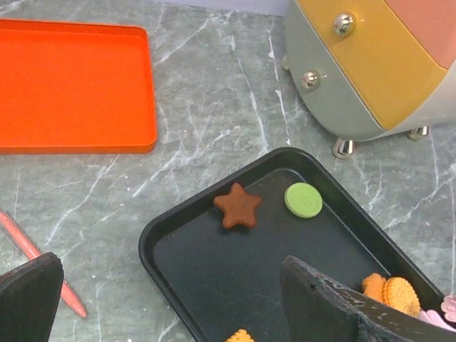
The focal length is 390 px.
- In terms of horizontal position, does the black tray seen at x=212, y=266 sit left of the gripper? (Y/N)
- N
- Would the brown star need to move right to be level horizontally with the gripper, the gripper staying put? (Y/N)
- N
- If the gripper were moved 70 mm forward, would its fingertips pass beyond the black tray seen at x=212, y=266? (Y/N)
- N
